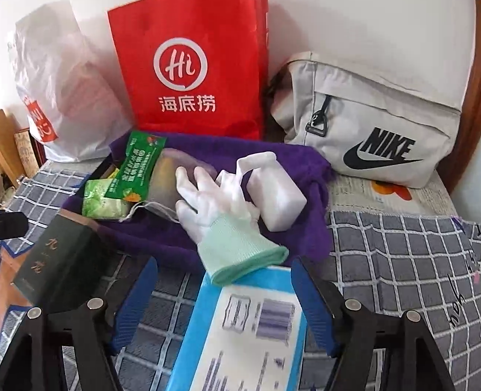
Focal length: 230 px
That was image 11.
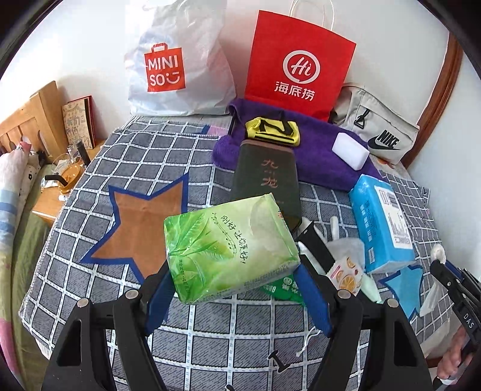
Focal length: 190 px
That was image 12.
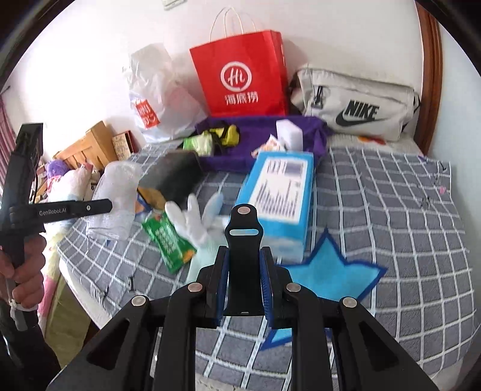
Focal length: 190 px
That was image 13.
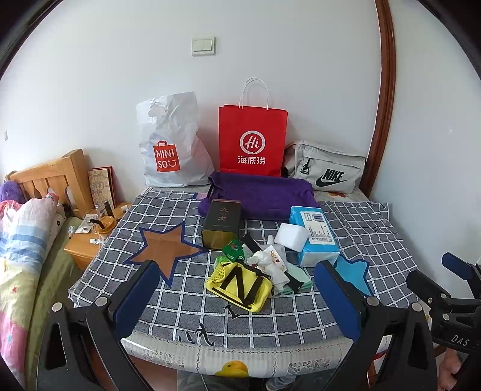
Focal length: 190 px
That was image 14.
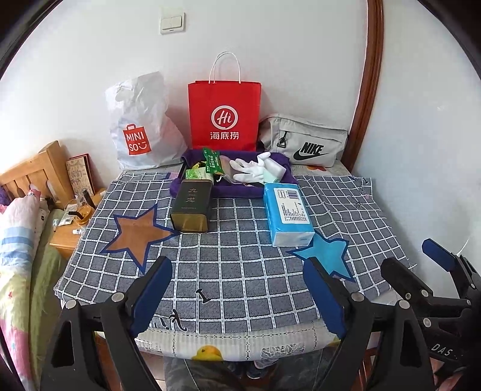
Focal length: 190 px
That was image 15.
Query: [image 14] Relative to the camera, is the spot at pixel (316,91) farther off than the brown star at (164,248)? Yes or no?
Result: yes
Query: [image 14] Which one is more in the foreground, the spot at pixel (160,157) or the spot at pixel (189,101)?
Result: the spot at pixel (189,101)
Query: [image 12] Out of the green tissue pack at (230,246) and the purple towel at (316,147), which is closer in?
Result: the green tissue pack
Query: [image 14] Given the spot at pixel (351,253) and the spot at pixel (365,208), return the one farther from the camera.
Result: the spot at pixel (365,208)
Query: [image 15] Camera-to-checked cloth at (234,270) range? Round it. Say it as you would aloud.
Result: thirty-five centimetres
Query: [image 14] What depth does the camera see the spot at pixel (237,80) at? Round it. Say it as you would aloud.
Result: fifty-seven centimetres
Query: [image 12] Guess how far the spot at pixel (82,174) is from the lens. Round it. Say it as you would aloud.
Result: twenty-three centimetres
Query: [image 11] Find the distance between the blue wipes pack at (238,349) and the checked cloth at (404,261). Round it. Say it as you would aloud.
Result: twenty-four centimetres
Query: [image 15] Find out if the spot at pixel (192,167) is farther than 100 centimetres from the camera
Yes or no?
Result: no
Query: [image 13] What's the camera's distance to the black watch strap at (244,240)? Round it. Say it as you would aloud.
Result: twelve centimetres
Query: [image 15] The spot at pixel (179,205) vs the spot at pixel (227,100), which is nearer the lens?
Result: the spot at pixel (179,205)
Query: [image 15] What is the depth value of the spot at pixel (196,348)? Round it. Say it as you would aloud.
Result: twenty-three centimetres
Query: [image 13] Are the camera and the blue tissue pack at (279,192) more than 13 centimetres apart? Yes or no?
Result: yes
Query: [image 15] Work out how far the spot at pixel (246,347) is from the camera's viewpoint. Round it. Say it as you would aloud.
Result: twenty-four centimetres
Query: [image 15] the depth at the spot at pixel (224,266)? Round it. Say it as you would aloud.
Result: thirty-five centimetres
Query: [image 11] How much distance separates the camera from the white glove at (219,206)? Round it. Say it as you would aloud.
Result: twenty-two centimetres
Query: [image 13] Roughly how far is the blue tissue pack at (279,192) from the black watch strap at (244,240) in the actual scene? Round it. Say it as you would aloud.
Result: thirteen centimetres
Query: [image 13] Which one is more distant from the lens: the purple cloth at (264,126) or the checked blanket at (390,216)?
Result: the purple cloth
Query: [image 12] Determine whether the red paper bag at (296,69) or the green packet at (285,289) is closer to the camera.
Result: the green packet
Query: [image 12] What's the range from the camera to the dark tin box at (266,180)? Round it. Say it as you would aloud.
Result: twenty centimetres
